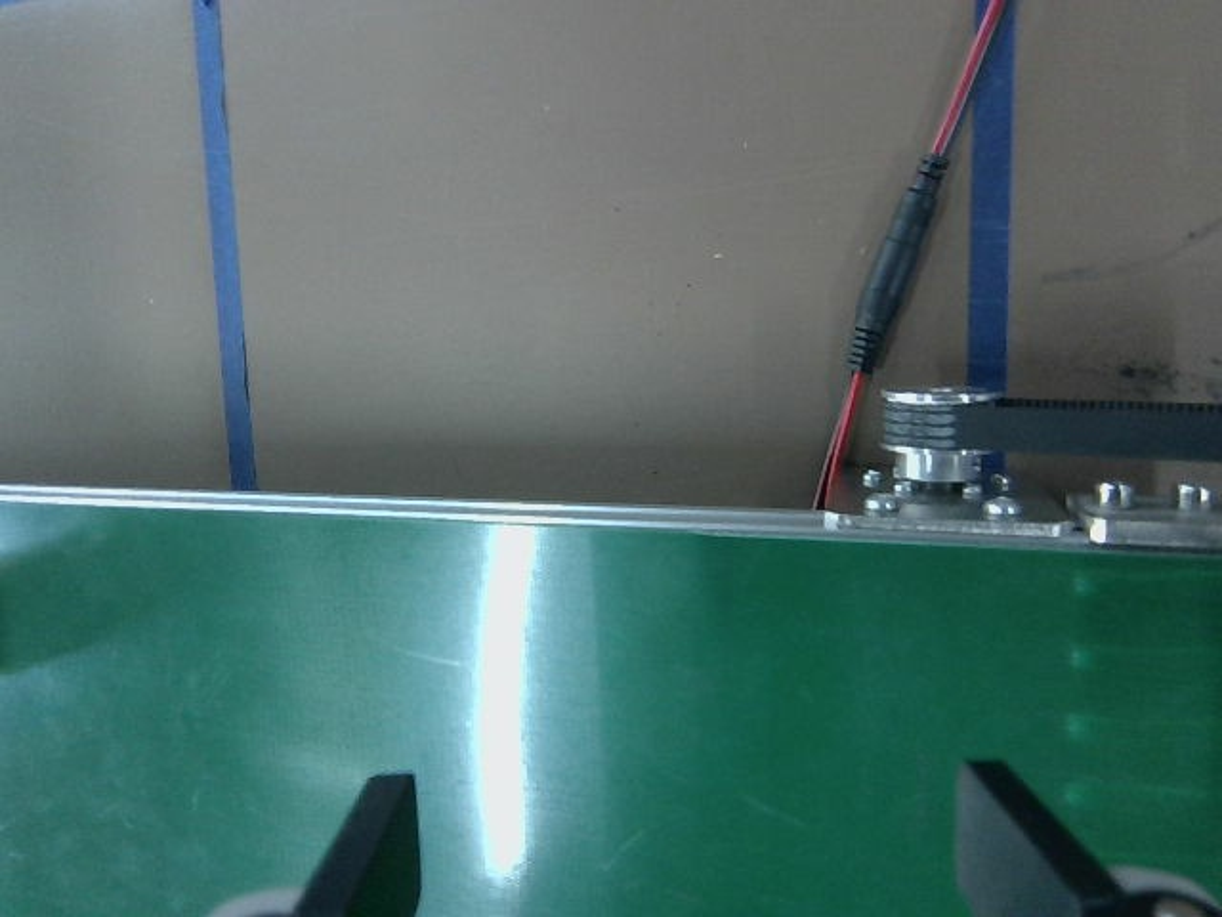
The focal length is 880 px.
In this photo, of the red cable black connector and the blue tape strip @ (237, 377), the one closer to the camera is the red cable black connector.
